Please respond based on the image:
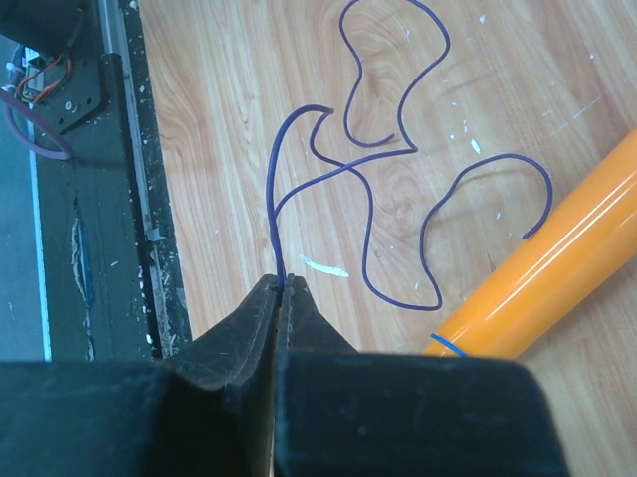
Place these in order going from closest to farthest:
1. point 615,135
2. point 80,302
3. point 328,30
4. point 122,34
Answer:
1. point 615,135
2. point 328,30
3. point 80,302
4. point 122,34

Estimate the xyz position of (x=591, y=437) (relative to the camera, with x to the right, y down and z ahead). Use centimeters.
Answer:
(11.8, 8.7, 19.1)

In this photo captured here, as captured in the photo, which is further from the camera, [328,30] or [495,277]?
[328,30]

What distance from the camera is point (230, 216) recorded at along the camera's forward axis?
0.293m

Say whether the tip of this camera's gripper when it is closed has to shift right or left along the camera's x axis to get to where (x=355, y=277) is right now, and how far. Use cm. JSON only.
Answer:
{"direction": "right", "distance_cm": 3.6}

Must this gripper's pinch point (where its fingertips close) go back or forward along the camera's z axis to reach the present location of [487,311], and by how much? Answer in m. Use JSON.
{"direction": "forward", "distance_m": 0.040}

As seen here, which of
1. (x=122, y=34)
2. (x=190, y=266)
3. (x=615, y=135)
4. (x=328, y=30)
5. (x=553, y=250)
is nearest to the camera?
(x=553, y=250)

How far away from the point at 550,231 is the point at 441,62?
4.51 inches

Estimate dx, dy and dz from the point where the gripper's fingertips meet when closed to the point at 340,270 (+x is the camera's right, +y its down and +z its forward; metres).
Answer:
(0.027, 0.002, 0.103)

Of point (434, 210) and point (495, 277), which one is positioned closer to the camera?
point (495, 277)

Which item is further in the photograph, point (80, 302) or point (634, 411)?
point (80, 302)

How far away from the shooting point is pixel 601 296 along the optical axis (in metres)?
0.195

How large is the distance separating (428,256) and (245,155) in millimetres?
142

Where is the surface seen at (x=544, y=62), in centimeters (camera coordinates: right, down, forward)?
(11.2, -8.8, 21.6)

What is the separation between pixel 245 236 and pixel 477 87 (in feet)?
0.538

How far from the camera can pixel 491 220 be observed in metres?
0.219

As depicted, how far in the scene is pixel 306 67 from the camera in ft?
0.915

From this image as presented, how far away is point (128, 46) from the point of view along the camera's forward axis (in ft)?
1.215

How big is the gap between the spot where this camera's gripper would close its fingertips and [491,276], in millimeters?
103

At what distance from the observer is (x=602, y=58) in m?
0.205

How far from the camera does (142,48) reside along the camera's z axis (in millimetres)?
360

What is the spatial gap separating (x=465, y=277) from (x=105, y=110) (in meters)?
0.326

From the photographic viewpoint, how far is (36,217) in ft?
1.276

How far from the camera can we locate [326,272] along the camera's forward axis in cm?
25.6

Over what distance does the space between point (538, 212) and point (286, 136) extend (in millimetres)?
155

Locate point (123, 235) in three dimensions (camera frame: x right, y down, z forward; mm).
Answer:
(-158, -3, 336)

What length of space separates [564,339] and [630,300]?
31 millimetres
